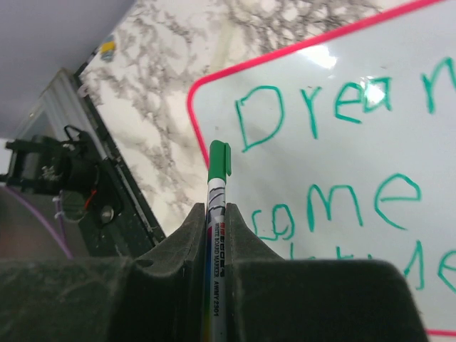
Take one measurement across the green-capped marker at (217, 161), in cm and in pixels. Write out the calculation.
Real span ≈ 1.4 cm
Opposite edges: (209, 161), (230, 162)
Span in pixels = √((230 - 209)² + (162 - 161)²) = 21 px
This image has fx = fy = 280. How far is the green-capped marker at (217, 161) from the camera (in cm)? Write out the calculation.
Depth = focal length × real span / span in pixels = 280 × 1.4 / 21 = 18.7 cm
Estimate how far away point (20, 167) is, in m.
0.389
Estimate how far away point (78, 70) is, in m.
0.630
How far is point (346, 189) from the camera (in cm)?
23.5
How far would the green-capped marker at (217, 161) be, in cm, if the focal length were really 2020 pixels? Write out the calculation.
Depth = focal length × real span / span in pixels = 2020 × 1.4 / 21 = 134.7 cm
